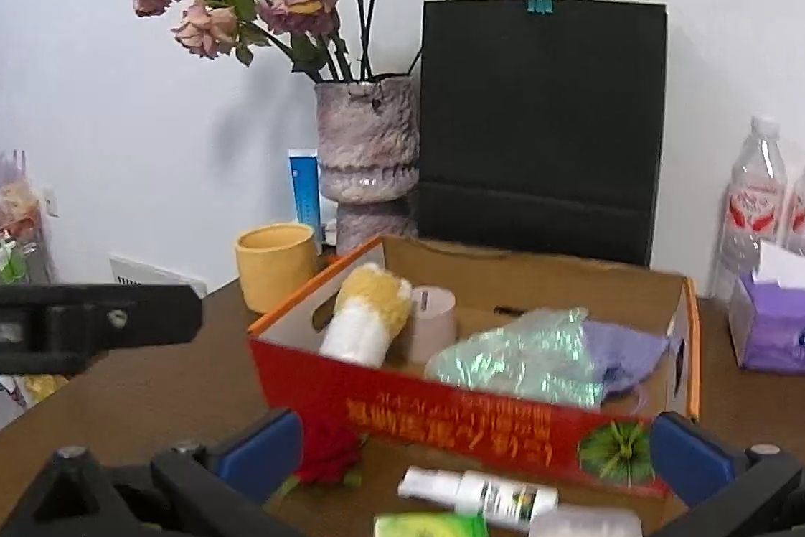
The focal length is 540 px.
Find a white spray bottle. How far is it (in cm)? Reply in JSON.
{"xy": [478, 492], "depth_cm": 30.6}
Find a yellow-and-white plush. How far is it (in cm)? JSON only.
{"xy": [365, 313], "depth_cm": 40.9}
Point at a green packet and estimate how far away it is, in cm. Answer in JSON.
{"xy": [430, 535], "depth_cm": 28.2}
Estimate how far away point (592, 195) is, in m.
0.51
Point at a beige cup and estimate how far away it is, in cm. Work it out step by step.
Position in the image: (432, 324)
Edge pixels: (418, 366), (442, 287)
Size in the image = sqrt((442 - 418)^2 + (366 - 287)^2) = 83 px
True size: about 7.5 cm
Distance from the camera = focal length * true size / size in the image = 540 * 7.5 / 83 = 48.8 cm
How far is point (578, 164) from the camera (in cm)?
50.2
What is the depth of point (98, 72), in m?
0.92
